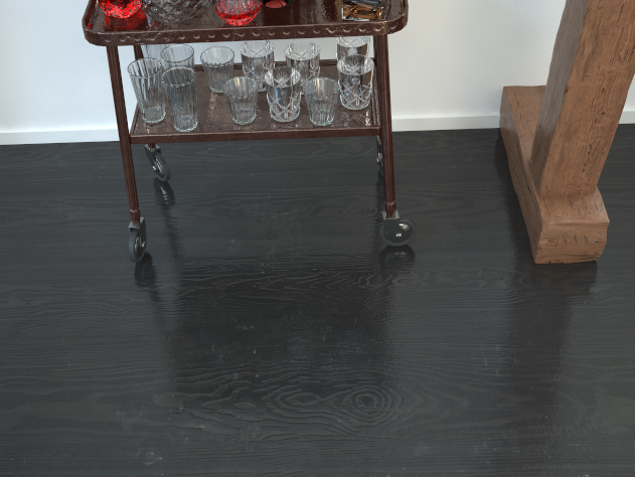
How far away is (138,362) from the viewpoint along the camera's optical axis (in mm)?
2251

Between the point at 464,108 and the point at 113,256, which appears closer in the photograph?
the point at 113,256

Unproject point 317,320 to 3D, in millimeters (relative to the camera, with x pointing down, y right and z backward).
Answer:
(213, -1, -2336)

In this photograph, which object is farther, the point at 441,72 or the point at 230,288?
the point at 441,72

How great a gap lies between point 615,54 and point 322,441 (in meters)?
1.10

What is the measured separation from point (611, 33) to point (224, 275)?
3.81ft

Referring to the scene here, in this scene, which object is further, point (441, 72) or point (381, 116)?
point (441, 72)

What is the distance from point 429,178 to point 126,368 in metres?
1.08

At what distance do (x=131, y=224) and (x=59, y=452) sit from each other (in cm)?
66

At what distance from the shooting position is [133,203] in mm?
2398

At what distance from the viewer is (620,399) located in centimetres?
214

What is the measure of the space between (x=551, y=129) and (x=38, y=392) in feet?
4.71

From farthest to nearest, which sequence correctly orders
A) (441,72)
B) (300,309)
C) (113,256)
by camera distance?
(441,72) → (113,256) → (300,309)

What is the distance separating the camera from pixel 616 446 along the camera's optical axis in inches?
80.5

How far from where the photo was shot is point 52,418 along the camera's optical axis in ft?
7.02

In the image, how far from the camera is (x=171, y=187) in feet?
8.98

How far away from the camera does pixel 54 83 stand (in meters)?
2.77

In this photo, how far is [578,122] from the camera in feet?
7.24

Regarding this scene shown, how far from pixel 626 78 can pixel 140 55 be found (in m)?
1.26

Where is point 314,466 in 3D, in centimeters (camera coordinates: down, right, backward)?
(51, -1, -203)

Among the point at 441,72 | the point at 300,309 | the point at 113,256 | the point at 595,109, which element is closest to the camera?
the point at 595,109

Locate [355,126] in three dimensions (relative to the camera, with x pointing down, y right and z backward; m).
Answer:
(-0.28, 0.10, -2.25)

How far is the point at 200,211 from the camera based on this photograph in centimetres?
265
